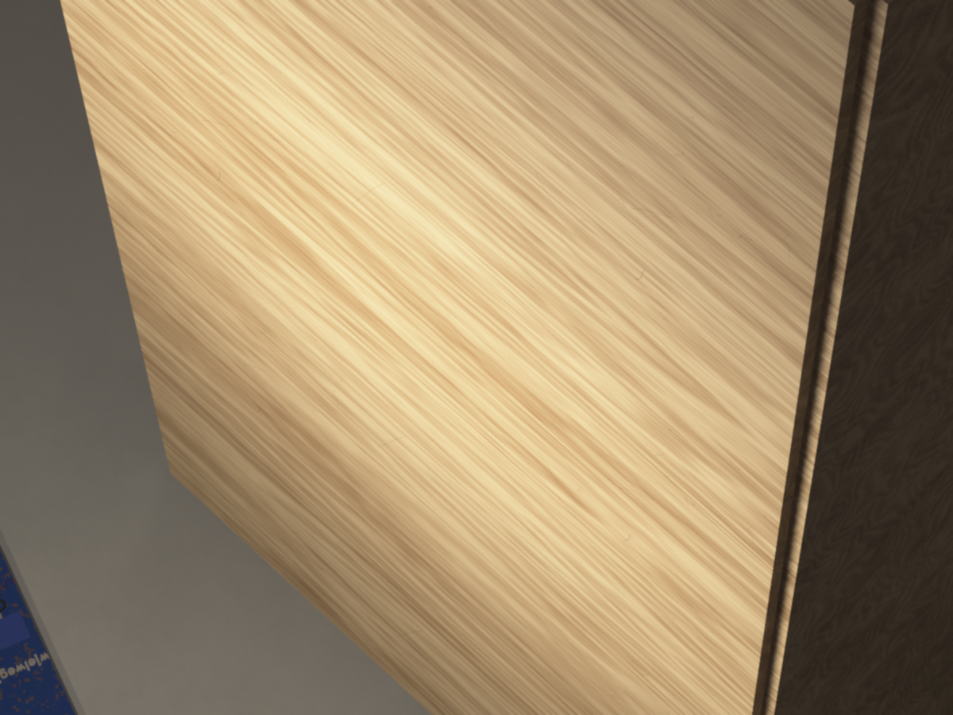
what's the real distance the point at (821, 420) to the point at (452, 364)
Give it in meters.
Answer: 0.154 meters.
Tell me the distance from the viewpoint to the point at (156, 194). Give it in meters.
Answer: 0.936 meters.
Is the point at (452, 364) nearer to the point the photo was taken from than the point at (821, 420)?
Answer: No.
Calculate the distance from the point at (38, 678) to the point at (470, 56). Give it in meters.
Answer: 1.236 meters.
